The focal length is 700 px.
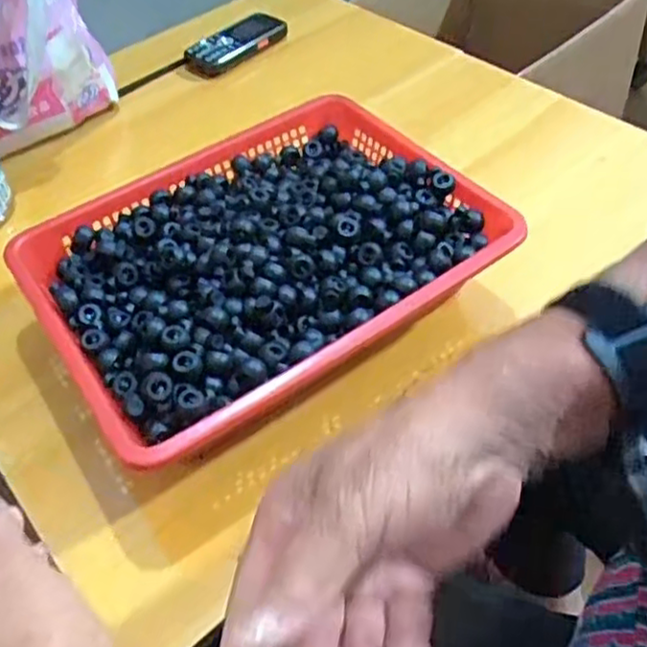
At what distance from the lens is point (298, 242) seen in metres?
0.46

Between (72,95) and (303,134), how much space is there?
0.802 ft

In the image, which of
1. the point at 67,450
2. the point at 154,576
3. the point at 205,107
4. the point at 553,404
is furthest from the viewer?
the point at 205,107

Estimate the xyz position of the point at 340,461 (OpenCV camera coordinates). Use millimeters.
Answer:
(6, 50, 261)

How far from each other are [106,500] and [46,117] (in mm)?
381

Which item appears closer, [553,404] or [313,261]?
[553,404]

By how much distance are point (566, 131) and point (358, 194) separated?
25.7 centimetres

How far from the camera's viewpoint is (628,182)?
0.62 metres

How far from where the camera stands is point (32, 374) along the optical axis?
1.584 ft

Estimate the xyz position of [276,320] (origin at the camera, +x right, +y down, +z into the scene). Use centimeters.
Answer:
(-2.9, -0.2, 43.0)

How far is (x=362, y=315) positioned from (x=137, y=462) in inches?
6.19

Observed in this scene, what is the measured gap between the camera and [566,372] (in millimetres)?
265

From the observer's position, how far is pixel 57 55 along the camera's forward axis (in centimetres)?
60.8

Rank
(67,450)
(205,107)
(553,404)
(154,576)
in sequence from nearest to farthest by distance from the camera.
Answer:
(553,404) < (154,576) < (67,450) < (205,107)

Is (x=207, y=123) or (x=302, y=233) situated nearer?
(x=302, y=233)

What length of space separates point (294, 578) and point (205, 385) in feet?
0.57

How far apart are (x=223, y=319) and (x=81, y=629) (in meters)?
0.21

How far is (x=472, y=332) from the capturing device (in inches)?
19.45

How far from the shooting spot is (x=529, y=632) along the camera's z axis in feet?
1.43

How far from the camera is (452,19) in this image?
1.01 metres

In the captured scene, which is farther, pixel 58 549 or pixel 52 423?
pixel 52 423

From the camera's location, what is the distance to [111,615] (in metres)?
0.40

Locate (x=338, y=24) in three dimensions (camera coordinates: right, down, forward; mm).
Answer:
(17, -327, 746)
